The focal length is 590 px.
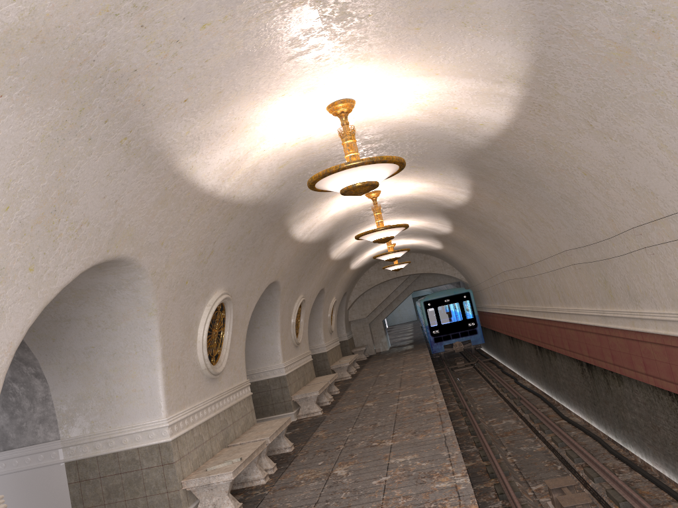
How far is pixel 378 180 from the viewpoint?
5.79 metres

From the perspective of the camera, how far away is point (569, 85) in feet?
15.6

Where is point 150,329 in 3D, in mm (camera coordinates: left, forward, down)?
(2075, 6469, 828)

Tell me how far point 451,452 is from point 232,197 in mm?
4090

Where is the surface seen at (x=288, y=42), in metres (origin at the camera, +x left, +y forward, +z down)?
(0.38, 4.40, -1.59)

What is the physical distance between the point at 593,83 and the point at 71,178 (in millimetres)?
3923

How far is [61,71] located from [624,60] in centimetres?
361

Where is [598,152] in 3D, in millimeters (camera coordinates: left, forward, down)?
(-2462, 5577, -965)

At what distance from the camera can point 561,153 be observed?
20.3 feet

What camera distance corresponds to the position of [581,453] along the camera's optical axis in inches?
355

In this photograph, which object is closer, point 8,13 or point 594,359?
point 8,13

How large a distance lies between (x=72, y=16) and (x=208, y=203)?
3360 mm

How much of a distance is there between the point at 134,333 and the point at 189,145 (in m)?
2.49

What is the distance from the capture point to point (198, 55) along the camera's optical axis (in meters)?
4.06

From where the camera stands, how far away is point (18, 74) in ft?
10.2

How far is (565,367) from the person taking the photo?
1197 cm

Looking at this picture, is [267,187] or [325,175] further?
[267,187]

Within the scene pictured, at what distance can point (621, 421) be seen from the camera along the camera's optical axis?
29.8 feet

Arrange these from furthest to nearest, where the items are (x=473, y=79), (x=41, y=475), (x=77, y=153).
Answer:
(x=41, y=475) → (x=473, y=79) → (x=77, y=153)

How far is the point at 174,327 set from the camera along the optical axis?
6.92m

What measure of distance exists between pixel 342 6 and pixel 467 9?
87 cm

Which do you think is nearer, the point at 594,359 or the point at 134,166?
the point at 134,166

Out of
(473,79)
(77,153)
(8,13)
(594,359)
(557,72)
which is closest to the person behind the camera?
(8,13)
